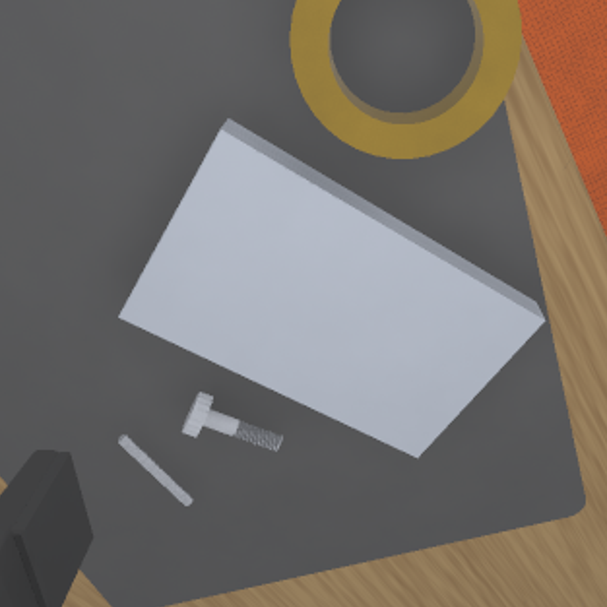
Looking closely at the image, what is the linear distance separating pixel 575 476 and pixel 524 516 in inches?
2.24

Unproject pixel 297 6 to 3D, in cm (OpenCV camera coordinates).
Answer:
(-0.3, -14.0, 27.1)

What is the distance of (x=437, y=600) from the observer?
547 millimetres

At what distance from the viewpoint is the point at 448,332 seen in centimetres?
36.3

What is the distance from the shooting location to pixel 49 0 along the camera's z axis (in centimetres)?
30.4

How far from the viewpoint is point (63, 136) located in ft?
1.121

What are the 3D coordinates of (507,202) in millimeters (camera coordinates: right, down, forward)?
(121, -60, 339)

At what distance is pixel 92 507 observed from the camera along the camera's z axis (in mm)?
504

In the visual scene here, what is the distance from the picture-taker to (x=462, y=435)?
439 mm

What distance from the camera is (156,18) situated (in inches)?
11.93

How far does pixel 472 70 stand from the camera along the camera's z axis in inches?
11.41

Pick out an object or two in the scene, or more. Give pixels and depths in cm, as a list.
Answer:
- box (326, 297): 35.6 cm
- bolt (225, 425): 42.3 cm

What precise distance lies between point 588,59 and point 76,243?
84.0cm
